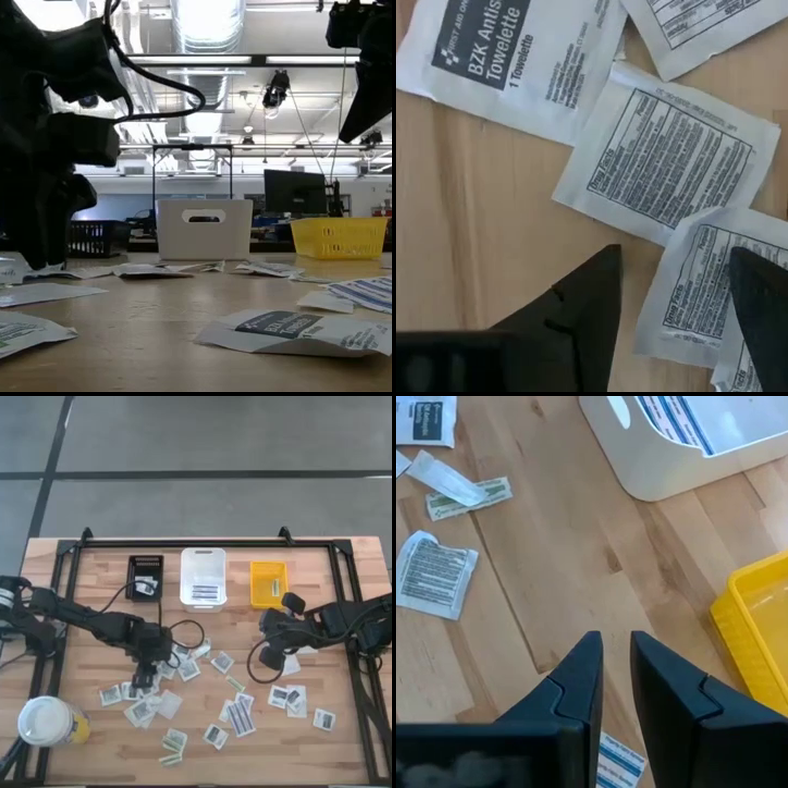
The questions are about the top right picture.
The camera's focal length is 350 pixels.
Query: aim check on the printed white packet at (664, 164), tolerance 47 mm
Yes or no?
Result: Yes.
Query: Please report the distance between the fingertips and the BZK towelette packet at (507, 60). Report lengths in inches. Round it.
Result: 3
